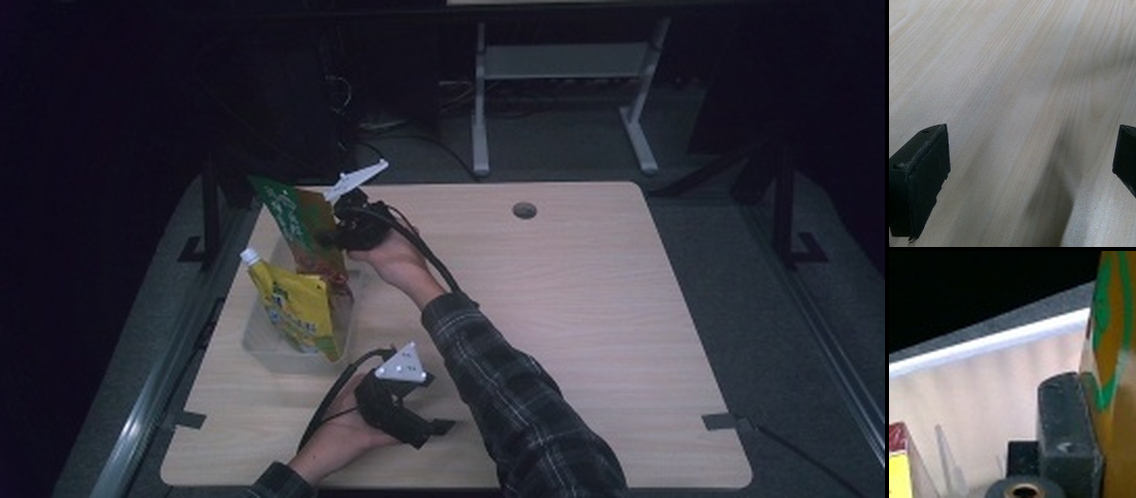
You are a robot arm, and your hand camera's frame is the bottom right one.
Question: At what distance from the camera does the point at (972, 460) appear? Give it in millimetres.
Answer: 264 millimetres

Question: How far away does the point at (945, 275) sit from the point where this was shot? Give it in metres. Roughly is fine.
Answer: 0.92 metres

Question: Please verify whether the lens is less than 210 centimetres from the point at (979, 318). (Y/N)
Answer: Y

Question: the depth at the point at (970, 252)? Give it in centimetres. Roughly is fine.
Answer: 91 centimetres

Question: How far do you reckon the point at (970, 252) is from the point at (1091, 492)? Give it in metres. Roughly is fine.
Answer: 0.87 metres

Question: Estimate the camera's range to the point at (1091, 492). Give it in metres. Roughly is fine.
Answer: 0.08 metres

